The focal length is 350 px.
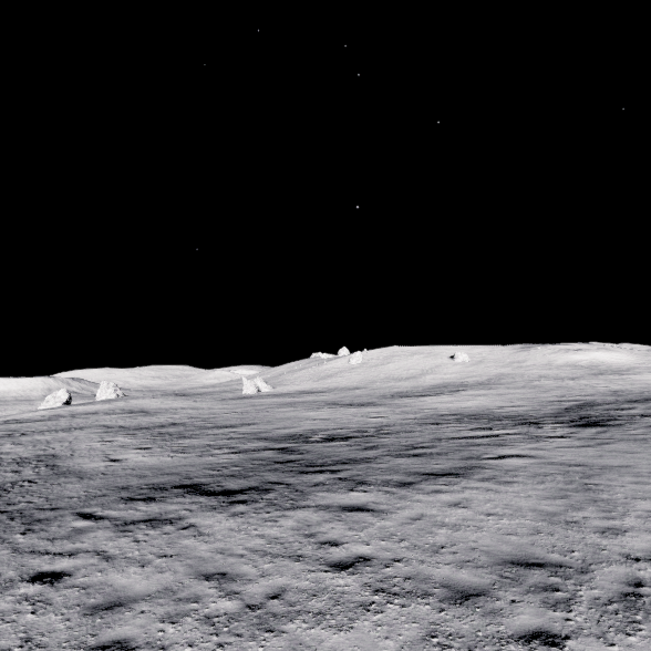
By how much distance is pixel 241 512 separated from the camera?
991cm

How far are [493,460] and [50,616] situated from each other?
528 inches

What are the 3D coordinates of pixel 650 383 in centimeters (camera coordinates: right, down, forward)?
(3880, 705, 4189)

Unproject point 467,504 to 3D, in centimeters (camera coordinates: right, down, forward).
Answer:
(377, 475, 940)

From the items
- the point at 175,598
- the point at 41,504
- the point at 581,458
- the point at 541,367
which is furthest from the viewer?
the point at 541,367

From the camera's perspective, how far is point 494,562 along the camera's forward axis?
6528 millimetres

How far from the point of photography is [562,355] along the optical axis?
68.7 metres

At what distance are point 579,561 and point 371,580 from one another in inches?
149

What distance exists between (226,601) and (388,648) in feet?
9.03

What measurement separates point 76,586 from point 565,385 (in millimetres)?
50893

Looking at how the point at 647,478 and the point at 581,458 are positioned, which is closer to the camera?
the point at 647,478

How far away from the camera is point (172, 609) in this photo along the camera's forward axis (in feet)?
19.0

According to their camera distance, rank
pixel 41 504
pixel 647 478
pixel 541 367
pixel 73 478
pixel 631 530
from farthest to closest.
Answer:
pixel 541 367 > pixel 73 478 > pixel 41 504 > pixel 647 478 > pixel 631 530

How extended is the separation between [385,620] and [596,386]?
47.8 m

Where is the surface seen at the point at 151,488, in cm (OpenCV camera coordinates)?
(-616, 581, 1272)

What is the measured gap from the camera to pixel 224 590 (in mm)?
6232

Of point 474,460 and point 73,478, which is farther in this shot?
point 73,478

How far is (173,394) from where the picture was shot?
6931cm

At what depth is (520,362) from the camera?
228 feet

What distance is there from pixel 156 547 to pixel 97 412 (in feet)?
152

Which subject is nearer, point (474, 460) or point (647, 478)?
point (647, 478)

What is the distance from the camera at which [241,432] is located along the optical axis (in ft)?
83.0

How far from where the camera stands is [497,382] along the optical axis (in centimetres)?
5222
